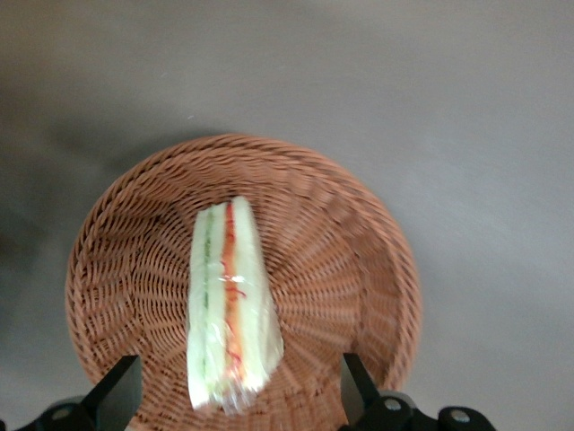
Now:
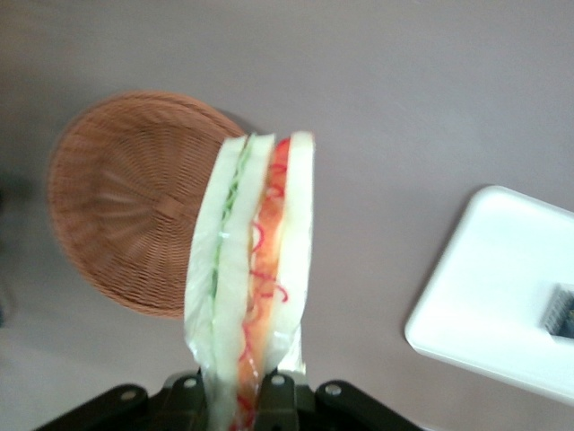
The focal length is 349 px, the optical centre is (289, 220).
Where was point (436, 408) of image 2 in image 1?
out of view
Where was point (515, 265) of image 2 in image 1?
out of view
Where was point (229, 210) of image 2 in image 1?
moved
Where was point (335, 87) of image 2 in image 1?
[515, 168]
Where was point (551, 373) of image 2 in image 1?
out of view
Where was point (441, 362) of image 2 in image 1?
out of view
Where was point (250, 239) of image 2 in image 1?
moved
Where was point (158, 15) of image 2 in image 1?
[288, 32]
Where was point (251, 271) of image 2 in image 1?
moved
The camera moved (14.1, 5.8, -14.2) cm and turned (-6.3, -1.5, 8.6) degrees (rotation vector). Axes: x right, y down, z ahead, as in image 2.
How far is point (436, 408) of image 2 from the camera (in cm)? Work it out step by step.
In image 1: out of view, so can't triangulate
Estimated depth: about 56.2 cm
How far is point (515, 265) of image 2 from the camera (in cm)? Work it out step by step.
In image 1: out of view, so can't triangulate
Estimated depth: about 49.4 cm
